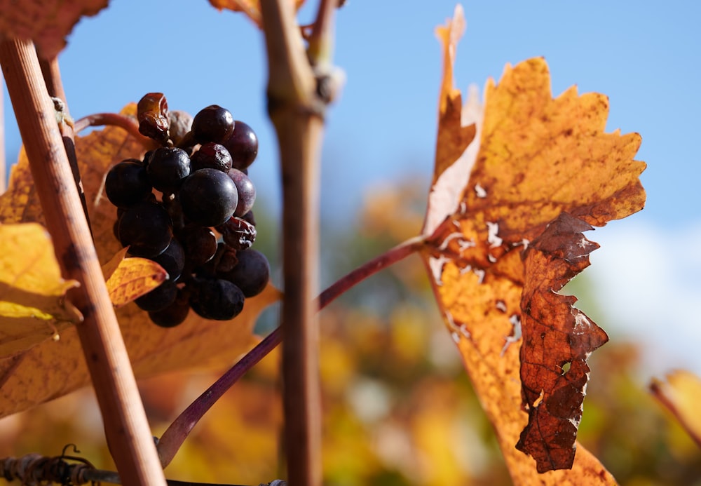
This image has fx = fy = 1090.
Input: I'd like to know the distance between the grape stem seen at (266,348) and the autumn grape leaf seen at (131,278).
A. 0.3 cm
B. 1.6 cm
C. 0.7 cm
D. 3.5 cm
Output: D.
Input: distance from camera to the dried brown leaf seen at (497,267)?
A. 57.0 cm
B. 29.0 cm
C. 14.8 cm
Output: B.
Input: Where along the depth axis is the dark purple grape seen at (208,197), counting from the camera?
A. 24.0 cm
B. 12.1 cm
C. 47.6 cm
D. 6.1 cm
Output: A.
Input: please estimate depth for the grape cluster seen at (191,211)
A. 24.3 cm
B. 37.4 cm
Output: A.
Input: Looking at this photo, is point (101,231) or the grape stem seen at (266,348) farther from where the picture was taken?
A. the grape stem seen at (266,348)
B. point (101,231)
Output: B.
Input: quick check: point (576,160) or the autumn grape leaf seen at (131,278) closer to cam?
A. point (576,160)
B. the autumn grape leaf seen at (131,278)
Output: B.
